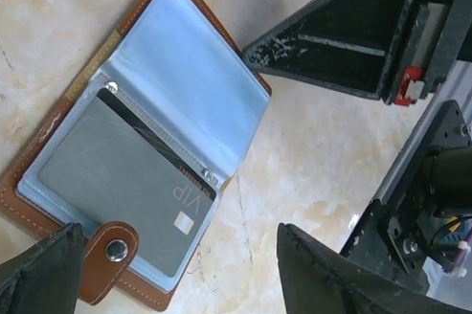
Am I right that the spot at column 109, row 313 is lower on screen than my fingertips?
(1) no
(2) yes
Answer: 2
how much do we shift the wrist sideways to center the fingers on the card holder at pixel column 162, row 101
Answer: Left: 9mm
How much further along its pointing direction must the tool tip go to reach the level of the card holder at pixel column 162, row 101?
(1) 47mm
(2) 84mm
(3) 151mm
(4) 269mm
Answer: 2
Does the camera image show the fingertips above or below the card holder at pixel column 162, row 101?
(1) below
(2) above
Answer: 1
